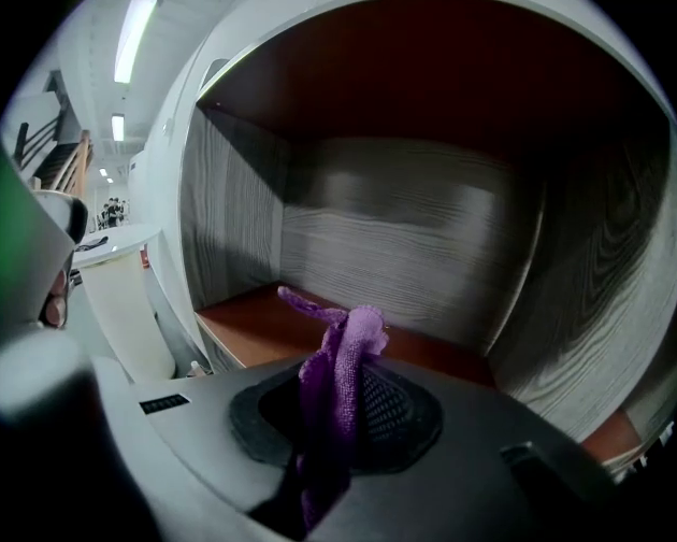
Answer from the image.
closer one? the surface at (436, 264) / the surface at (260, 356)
Of the surface at (436, 264) and the surface at (260, 356), nearest the camera position is the surface at (260, 356).
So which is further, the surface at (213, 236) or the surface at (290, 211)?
Of the pair the surface at (213, 236) and the surface at (290, 211), the one farther out is the surface at (290, 211).
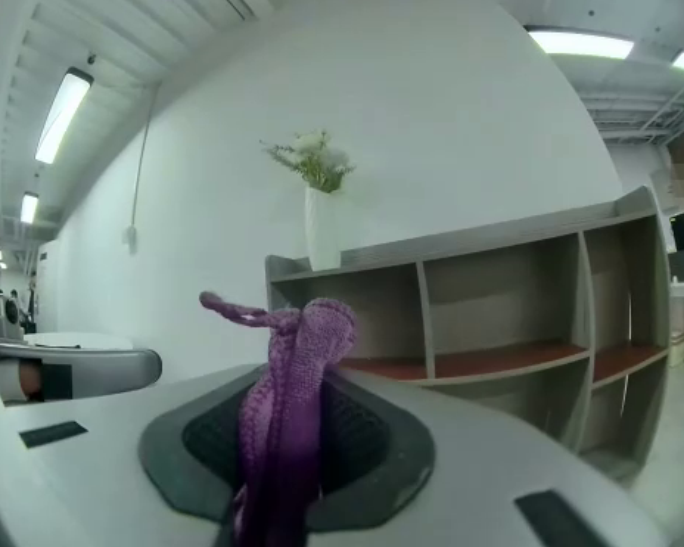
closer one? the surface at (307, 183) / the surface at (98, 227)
Of the surface at (307, 183) and the surface at (98, 227), nearest the camera position is the surface at (307, 183).
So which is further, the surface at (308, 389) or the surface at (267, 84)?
Of the pair the surface at (308, 389) and the surface at (267, 84), the one farther out is the surface at (267, 84).
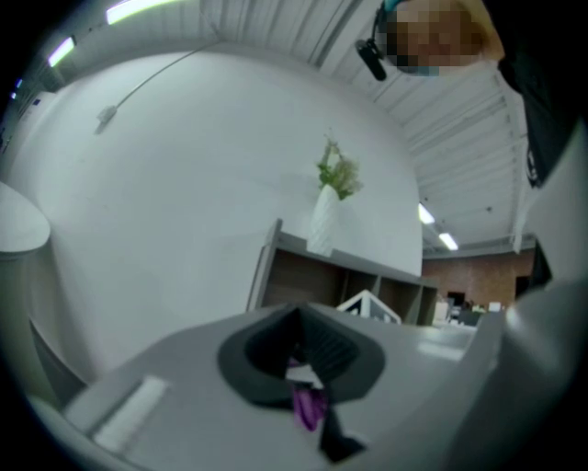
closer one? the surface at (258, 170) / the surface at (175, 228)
Of the surface at (258, 170) and the surface at (175, 228), nearest the camera position is the surface at (175, 228).
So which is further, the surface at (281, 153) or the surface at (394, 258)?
Of the pair the surface at (281, 153) and the surface at (394, 258), the one farther out is the surface at (394, 258).
